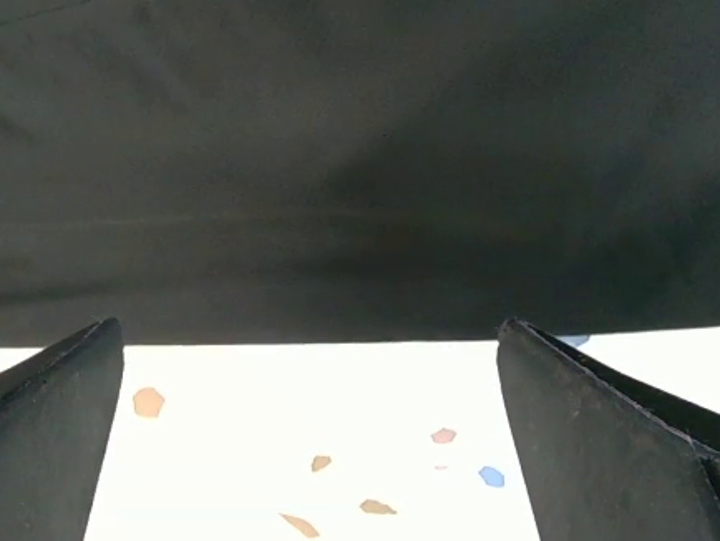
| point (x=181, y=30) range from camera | 16.9cm. |
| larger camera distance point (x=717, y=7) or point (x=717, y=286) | Point (x=717, y=286). |
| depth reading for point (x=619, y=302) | 17.7cm. |
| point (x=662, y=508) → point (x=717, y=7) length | 11.4cm. |
